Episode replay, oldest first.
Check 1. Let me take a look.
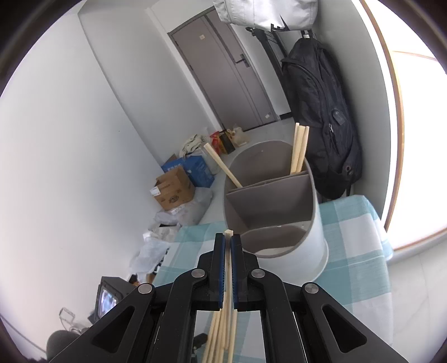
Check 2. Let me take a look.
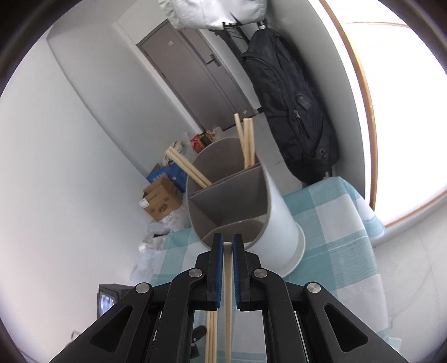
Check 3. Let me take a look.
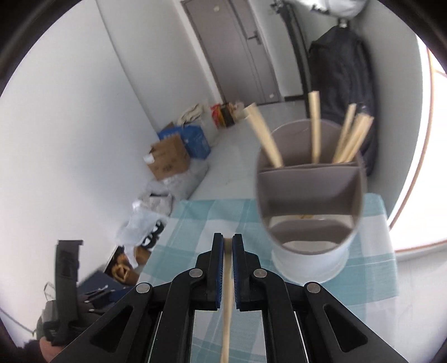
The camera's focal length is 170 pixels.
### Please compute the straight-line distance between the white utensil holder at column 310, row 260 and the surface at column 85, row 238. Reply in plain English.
Approximately 1072 mm.

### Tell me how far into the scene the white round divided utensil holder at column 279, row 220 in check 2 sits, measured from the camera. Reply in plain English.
Roughly 169 mm.

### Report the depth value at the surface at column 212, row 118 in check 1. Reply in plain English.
It's roughly 2415 mm from the lens.

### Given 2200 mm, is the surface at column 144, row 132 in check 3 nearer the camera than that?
yes

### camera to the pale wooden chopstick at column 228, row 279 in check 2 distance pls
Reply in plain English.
The camera is 114 mm from the pale wooden chopstick at column 228, row 279 in check 2.

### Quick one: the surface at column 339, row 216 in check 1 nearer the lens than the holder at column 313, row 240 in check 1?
no

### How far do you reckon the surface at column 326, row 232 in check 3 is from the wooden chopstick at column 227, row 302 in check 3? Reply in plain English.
I get 109 mm.

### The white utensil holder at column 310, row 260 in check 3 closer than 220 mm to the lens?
yes

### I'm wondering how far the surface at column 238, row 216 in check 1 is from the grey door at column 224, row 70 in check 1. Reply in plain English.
My estimate is 2436 mm.

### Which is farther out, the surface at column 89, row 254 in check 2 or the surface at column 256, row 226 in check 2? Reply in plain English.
That would be the surface at column 89, row 254 in check 2.

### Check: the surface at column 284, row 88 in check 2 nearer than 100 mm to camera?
no

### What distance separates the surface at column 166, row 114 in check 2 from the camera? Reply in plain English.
Depth: 1967 mm.

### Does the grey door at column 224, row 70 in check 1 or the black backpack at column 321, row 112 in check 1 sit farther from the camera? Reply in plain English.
The farther one is the grey door.

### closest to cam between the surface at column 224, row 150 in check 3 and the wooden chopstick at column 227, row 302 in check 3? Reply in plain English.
That's the wooden chopstick at column 227, row 302 in check 3.

